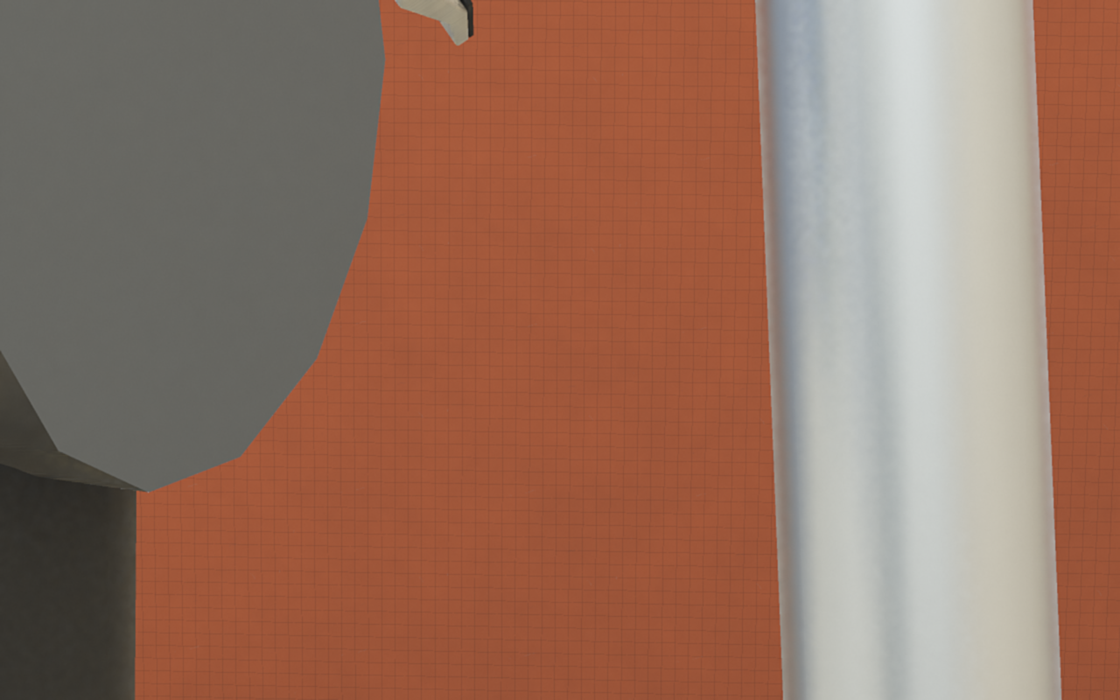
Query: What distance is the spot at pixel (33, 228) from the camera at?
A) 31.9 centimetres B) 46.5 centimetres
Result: A) 31.9 centimetres
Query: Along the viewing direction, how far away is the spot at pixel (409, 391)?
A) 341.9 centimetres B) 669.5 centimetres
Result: A) 341.9 centimetres
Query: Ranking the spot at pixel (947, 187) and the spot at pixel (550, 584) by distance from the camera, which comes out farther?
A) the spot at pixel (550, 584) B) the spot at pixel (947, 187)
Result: A) the spot at pixel (550, 584)
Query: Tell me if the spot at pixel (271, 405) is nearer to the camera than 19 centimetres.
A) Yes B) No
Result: B) No
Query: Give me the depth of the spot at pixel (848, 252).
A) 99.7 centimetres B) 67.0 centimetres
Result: B) 67.0 centimetres
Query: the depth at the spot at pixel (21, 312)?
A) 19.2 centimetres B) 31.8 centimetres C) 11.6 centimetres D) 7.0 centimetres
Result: B) 31.8 centimetres
